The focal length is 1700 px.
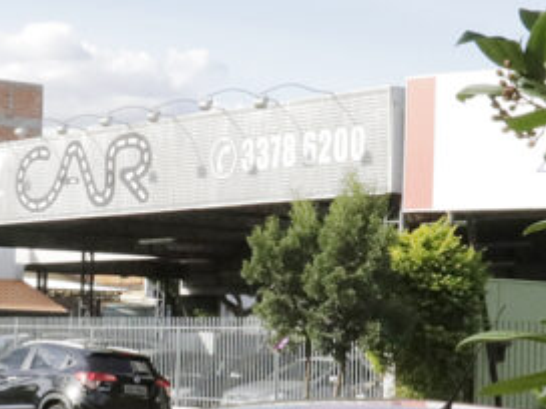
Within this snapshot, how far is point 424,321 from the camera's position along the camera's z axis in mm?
27246

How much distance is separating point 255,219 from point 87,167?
416 cm

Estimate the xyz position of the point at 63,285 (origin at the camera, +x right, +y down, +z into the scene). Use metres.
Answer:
(-7.68, 2.96, 62.30)

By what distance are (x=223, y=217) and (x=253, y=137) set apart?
18.7 feet

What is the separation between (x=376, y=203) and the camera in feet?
90.3

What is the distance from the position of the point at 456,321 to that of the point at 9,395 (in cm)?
727

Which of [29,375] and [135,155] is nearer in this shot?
[29,375]

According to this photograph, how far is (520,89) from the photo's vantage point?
1859 mm

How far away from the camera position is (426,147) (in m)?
27.9

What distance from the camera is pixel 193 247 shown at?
146 feet

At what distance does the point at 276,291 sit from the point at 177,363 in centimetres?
639

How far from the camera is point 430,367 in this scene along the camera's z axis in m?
27.7

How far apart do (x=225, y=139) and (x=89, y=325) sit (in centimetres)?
655

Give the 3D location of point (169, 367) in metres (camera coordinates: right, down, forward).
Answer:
(-2.07, 3.29, 34.32)

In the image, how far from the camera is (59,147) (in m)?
35.2

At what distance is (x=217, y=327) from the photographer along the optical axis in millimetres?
33294

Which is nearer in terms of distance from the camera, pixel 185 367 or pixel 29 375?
pixel 29 375

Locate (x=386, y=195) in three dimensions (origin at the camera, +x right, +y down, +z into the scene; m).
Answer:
(1.82, -0.13, 28.35)

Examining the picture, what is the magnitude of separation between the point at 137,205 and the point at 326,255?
6992 mm

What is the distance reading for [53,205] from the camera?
35.3 meters
